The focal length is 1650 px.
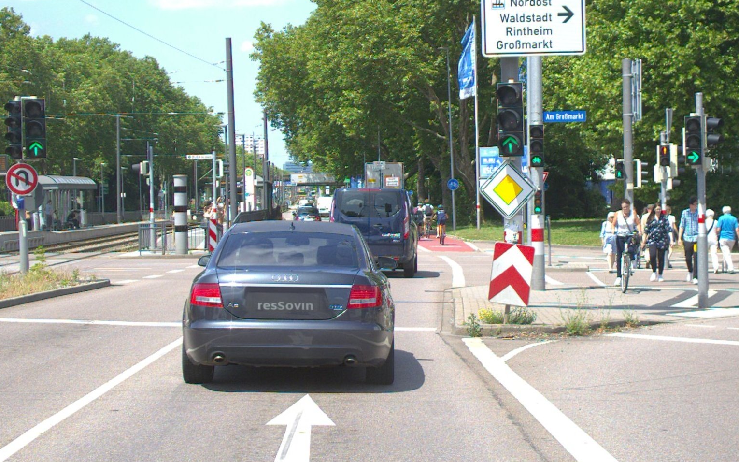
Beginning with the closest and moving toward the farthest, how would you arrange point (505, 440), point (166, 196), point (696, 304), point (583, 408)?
point (505, 440), point (583, 408), point (696, 304), point (166, 196)

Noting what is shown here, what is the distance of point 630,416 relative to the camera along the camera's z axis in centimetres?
1239

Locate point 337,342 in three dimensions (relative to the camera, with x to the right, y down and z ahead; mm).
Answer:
(-256, 884, 13150)

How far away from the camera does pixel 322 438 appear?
36.3 feet

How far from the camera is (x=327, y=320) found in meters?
13.3

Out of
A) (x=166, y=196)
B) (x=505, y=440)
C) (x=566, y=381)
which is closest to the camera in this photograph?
(x=505, y=440)

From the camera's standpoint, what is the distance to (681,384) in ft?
49.7

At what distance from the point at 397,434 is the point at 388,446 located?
0.54 m

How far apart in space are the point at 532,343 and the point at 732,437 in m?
8.54

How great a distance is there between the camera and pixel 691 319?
2440cm

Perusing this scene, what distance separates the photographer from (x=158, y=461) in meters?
10.0

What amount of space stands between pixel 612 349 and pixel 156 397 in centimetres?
702

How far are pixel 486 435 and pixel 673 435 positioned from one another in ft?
4.42

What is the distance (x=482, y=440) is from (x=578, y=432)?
0.80 meters

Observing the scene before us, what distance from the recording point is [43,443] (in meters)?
10.6

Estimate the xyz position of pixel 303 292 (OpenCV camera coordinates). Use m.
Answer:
(-0.52, 0.49, 13.20)

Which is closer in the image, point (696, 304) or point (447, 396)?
point (447, 396)

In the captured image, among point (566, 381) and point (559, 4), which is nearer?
point (566, 381)

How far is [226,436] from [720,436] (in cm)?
335

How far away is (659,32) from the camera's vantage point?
2552 inches

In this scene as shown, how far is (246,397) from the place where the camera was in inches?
531

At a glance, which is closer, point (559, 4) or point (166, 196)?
point (559, 4)

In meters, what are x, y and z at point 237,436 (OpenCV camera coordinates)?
(-0.88, 1.36, 11.09)
